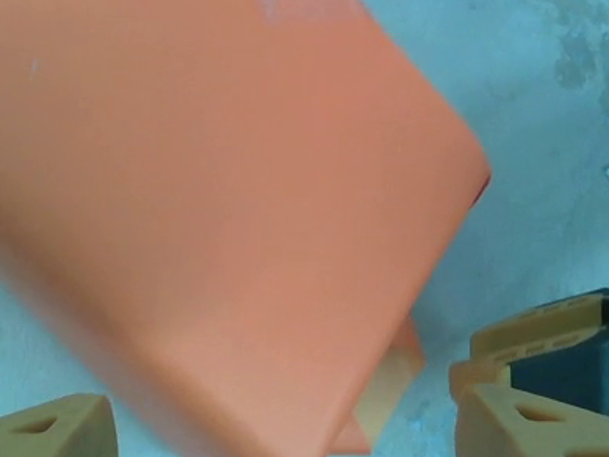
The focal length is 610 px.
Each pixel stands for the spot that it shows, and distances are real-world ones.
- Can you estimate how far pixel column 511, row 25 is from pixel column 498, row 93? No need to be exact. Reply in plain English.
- ~6 cm
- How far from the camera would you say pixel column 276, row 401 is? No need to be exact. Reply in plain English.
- Approximately 17 cm.
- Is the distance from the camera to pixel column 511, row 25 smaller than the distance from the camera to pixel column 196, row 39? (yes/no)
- No
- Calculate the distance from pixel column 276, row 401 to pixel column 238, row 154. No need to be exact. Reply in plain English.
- Approximately 7 cm.
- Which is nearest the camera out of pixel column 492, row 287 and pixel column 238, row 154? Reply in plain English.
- Pixel column 238, row 154 is nearer the lens.
